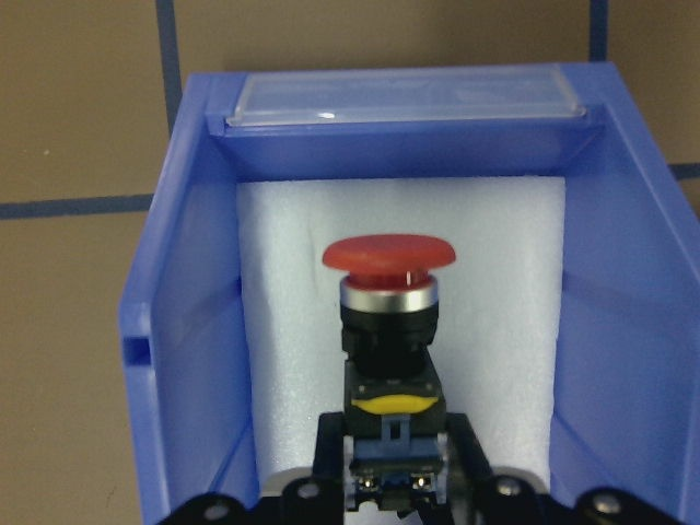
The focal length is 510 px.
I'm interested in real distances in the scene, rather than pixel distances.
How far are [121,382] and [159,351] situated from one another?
0.165 m

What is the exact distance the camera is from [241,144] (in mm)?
235

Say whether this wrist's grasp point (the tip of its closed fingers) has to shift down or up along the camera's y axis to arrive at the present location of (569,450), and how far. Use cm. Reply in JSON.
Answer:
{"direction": "down", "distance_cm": 3.9}

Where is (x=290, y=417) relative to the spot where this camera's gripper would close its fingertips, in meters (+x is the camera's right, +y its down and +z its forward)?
(-0.048, 0.028, 0.125)

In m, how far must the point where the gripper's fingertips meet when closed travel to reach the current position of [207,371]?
0.098

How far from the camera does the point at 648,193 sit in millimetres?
192

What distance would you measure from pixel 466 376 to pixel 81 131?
0.259 metres

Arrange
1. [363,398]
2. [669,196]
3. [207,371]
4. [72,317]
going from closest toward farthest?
[363,398] < [669,196] < [207,371] < [72,317]

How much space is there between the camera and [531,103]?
225 mm

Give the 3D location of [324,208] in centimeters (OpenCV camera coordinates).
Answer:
(-1.5, -3.0, 26.9)

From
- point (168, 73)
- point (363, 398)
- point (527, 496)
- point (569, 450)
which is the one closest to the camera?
point (527, 496)

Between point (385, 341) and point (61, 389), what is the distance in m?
0.259

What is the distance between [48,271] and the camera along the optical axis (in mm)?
303

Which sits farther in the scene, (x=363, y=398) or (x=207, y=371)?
(x=207, y=371)

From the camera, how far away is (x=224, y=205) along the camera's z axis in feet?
0.822

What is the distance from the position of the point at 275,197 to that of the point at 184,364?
106mm

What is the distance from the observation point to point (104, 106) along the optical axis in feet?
0.947

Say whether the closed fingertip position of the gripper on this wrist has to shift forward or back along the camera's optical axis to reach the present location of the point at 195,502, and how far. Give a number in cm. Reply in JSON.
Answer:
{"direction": "back", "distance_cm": 5.4}

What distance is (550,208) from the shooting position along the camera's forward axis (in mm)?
266

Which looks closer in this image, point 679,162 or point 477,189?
point 477,189

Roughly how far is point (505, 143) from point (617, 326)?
0.095 metres

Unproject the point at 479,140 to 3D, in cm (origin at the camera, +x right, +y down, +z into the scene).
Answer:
(5.9, -5.8, 23.5)

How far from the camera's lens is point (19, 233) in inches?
11.80

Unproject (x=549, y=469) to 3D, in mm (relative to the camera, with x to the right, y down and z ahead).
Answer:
(112, 117, 288)

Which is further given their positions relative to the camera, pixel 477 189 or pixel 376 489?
pixel 477 189

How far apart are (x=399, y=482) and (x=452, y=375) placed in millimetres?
141

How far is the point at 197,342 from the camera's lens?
21.1 cm
